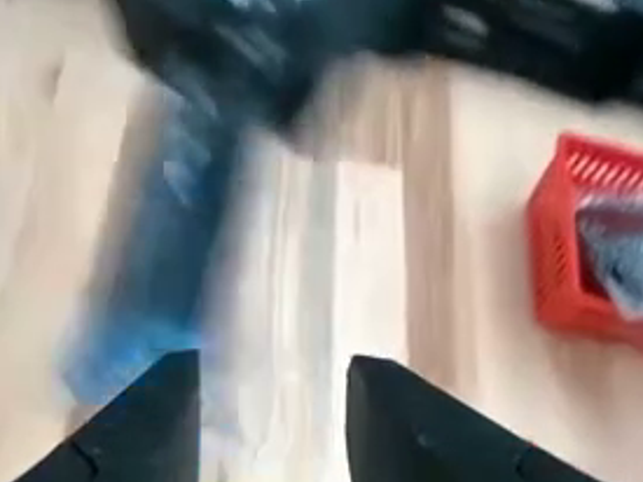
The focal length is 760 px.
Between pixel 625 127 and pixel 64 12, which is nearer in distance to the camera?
pixel 64 12

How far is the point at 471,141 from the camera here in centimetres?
53.1

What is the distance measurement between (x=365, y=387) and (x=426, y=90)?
0.467 metres

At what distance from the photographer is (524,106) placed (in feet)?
1.862

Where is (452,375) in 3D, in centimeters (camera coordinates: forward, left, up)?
(43.5, -7.0, -7.4)

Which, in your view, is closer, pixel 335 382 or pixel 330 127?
pixel 335 382

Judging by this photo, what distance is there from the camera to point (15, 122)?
415 mm

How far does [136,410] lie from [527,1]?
0.131m

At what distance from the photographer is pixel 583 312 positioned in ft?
1.439

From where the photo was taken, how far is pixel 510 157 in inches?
21.09

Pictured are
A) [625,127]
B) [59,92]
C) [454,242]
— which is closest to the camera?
[59,92]

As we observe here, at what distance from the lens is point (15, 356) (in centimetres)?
35.1

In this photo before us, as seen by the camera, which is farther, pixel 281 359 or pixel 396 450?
pixel 281 359

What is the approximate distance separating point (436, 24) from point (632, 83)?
57 mm

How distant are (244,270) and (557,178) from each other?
0.194 metres

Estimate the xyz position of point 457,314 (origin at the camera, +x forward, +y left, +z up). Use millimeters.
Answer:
(456, -76, -43)

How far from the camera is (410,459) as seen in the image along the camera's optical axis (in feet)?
0.270

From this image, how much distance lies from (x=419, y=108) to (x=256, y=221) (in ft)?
0.516

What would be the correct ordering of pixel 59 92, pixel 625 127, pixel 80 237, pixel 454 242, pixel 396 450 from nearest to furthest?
pixel 396 450 < pixel 80 237 < pixel 59 92 < pixel 454 242 < pixel 625 127

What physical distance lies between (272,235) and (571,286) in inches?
6.37

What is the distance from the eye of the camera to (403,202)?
1.587 ft

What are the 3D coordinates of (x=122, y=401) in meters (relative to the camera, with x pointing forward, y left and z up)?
(0.084, 0.023, -0.018)

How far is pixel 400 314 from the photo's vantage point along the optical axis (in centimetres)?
44.3
